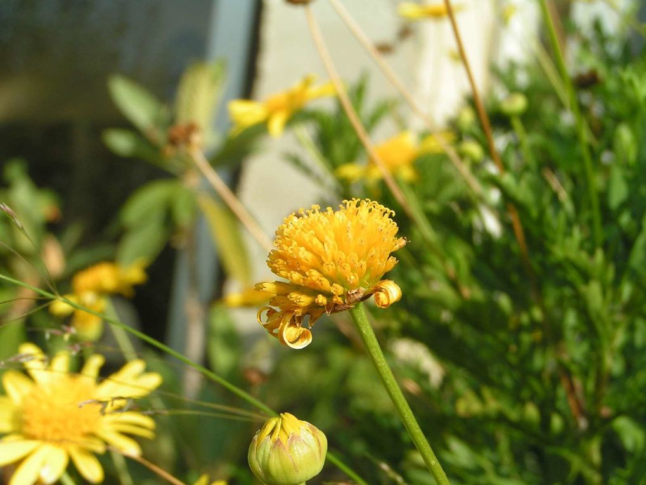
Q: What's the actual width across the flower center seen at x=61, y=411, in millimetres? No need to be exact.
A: 15
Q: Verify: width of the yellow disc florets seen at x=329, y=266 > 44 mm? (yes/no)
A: no
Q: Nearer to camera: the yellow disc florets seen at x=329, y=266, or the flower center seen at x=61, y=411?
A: yellow disc florets
